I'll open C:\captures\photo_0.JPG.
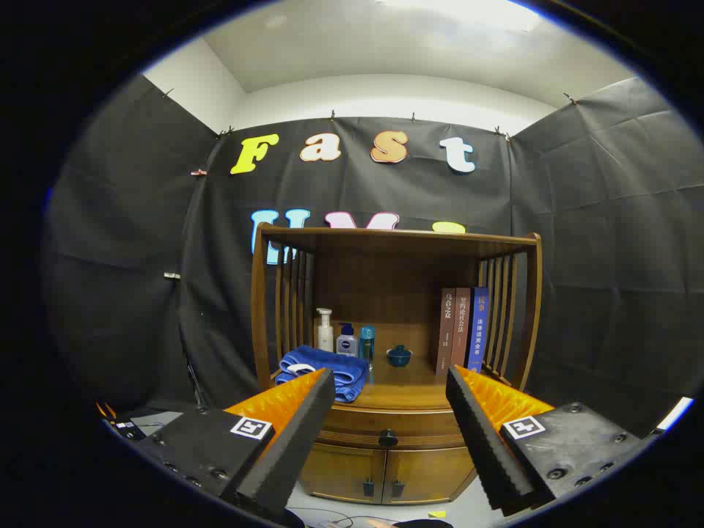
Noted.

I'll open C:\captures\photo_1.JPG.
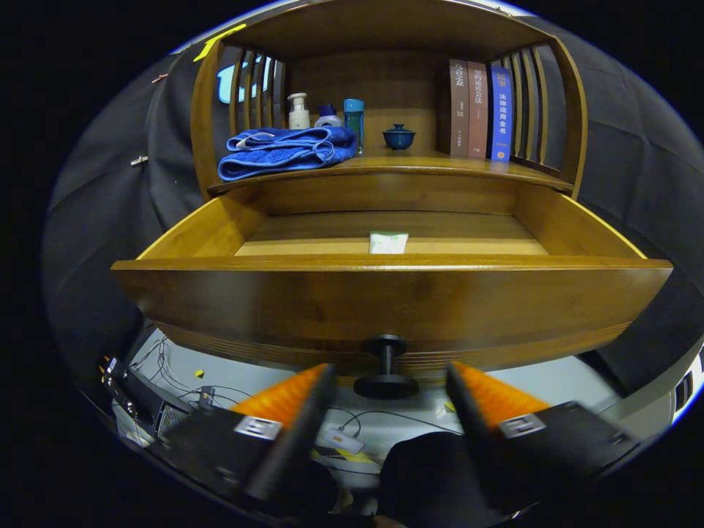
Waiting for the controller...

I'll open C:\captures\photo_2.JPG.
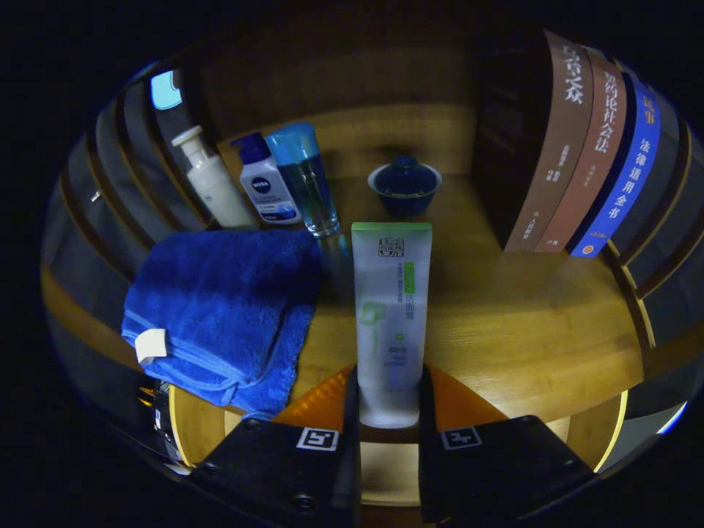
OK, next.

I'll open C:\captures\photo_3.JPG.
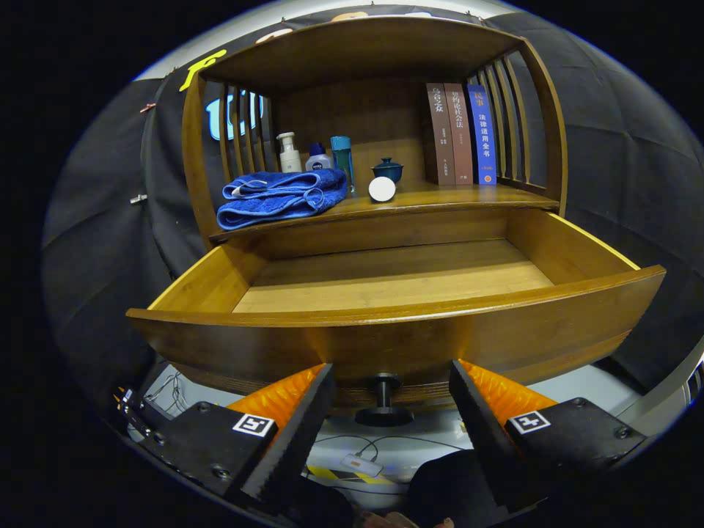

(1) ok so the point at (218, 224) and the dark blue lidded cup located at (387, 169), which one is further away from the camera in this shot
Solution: dark blue lidded cup located at (387, 169)
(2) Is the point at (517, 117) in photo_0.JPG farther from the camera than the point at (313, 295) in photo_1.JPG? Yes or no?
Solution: yes
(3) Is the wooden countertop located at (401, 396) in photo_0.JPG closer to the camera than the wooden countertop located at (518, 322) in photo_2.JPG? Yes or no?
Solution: no
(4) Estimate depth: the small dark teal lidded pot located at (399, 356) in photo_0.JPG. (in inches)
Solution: 23.1
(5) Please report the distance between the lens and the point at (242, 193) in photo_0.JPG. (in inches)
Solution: 49.4
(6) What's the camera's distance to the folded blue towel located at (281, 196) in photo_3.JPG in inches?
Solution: 12.0
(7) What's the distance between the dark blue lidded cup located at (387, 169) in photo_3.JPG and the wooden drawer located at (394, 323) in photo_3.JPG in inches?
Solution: 16.8
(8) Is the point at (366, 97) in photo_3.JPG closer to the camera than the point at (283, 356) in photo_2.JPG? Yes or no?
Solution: no
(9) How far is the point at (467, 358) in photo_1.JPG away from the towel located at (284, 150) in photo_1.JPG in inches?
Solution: 12.6
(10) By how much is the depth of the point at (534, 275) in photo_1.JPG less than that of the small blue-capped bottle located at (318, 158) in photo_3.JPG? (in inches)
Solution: 14.7
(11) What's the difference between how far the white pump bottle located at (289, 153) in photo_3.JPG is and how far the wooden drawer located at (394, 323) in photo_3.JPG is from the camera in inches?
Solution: 13.3
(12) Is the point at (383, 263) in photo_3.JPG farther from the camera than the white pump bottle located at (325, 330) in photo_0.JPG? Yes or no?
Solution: no
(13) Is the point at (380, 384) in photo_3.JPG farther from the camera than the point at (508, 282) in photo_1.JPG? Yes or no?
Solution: yes
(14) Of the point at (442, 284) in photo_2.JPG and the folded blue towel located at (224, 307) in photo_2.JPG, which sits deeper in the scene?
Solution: point at (442, 284) in photo_2.JPG
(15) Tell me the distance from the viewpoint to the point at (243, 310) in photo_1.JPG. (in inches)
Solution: 5.7
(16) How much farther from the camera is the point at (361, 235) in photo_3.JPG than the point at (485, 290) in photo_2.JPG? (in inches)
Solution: 9.8
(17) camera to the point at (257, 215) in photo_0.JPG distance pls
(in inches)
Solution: 48.5
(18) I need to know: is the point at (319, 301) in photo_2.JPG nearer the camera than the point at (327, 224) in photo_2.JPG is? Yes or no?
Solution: yes
